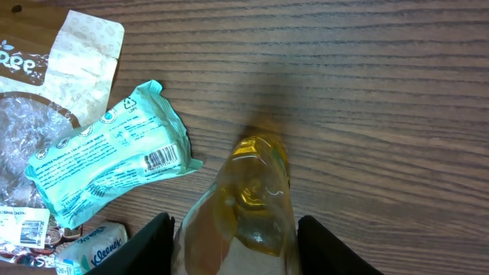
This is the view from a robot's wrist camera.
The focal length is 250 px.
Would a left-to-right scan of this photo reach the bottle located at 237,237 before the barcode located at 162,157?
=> no
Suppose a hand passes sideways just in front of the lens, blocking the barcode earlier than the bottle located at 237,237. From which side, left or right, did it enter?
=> left
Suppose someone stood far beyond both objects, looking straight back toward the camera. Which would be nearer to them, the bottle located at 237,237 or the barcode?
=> the barcode
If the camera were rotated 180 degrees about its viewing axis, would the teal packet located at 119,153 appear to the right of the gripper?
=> yes
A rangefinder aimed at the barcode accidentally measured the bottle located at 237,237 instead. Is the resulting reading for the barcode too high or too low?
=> too low
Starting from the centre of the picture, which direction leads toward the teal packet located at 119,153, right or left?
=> left
